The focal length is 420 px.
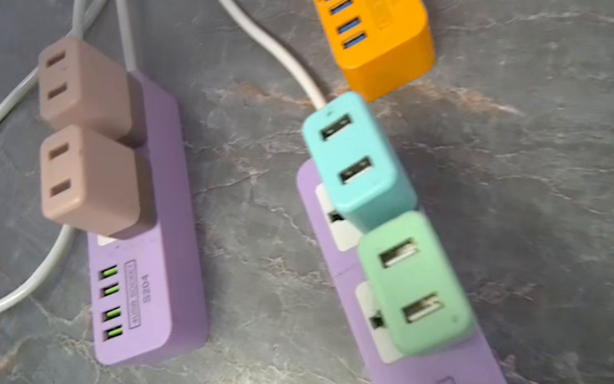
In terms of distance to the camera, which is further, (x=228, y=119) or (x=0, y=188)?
(x=0, y=188)

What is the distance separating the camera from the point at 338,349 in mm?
207

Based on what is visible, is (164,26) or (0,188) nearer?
(164,26)

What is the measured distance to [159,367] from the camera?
245mm

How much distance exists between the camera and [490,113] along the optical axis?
0.21 m

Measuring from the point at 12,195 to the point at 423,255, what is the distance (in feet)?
1.09

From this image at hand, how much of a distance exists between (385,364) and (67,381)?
213 millimetres

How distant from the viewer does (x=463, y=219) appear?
20.1cm

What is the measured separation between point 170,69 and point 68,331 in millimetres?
175

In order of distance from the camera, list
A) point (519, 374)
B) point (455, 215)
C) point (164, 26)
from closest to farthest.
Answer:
point (519, 374)
point (455, 215)
point (164, 26)

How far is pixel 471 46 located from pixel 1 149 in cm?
35.5

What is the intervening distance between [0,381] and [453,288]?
12.31 inches

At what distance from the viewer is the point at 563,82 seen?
0.20 m

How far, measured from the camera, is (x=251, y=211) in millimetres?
251

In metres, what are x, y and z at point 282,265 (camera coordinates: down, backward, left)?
(0.039, -0.233, 0.012)

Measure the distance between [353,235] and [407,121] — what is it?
75 millimetres

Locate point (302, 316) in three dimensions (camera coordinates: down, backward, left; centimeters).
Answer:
(6.2, -22.0, 0.1)

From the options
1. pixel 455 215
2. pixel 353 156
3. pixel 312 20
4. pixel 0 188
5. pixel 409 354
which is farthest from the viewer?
pixel 0 188

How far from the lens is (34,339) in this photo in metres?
0.29

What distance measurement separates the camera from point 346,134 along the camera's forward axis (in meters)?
0.15

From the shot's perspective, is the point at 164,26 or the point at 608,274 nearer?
the point at 608,274

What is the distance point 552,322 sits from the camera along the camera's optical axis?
0.17 m

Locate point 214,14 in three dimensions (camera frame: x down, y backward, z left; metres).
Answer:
(-0.111, -0.311, 0.061)
